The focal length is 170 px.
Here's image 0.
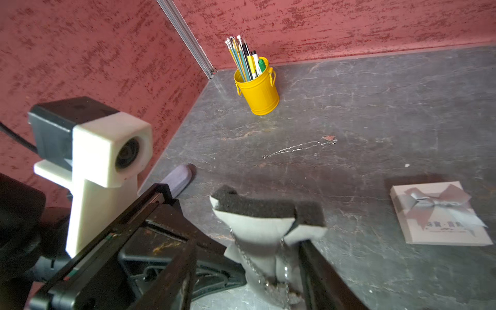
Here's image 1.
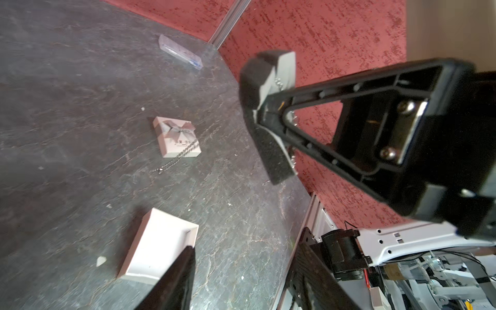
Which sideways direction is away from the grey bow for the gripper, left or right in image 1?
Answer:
right
